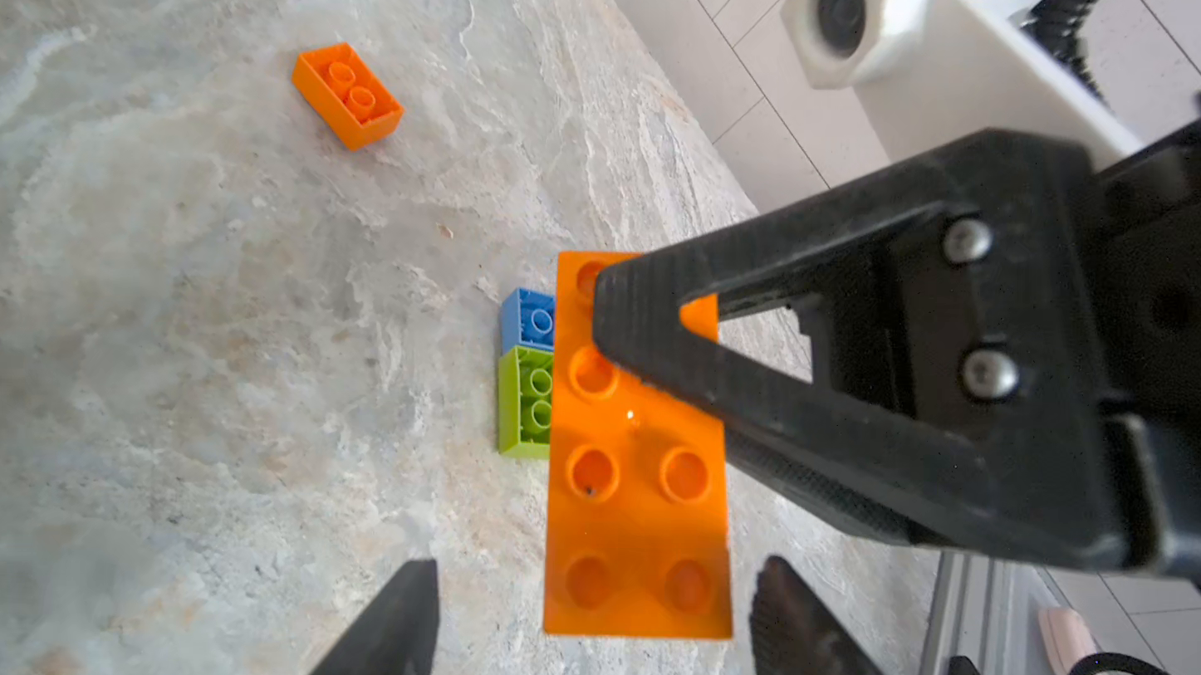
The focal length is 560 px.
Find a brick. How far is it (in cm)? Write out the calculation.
Location: (637, 513)
Edge pixels: (548, 451), (723, 441)
Size in pixels = sqrt((723 - 548)**2 + (451 - 441)**2) = 175 px
Physical size ~ 3.1 cm
Distance = focal length * physical size / size in pixels = 560 * 3.1 / 175 = 9.9 cm
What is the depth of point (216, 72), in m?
0.28
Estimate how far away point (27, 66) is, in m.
0.23
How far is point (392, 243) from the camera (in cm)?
29.1
